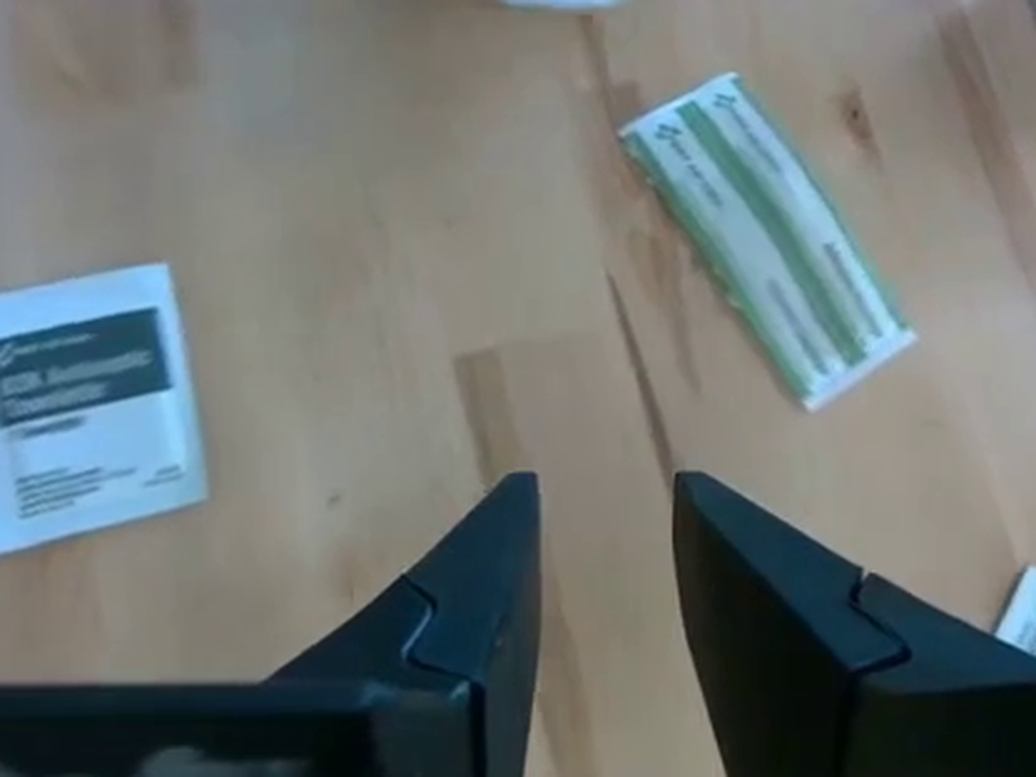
- Work out how far the green-striped strip is from the camera's viewpoint. (Unit: mm) Answer in JSON.
- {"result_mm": 213}
